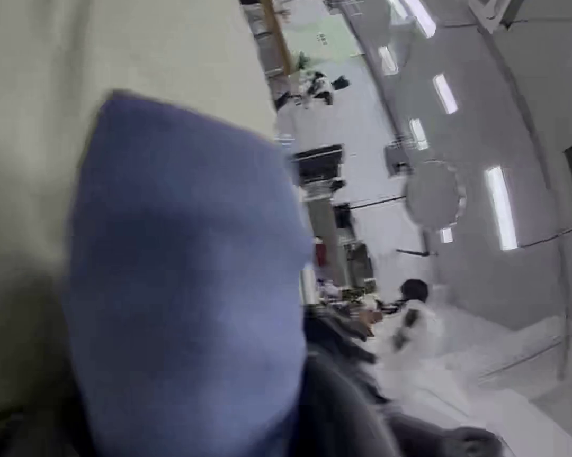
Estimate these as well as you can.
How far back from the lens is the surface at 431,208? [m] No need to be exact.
Depth: 3.38 m.
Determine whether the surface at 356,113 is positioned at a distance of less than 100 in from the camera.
Nope
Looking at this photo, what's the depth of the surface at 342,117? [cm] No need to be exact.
Roughly 507 cm.
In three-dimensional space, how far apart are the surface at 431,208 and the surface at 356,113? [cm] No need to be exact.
About 248 cm.
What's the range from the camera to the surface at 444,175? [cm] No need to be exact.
About 345 cm.
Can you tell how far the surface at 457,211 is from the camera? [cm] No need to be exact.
That's 340 cm.
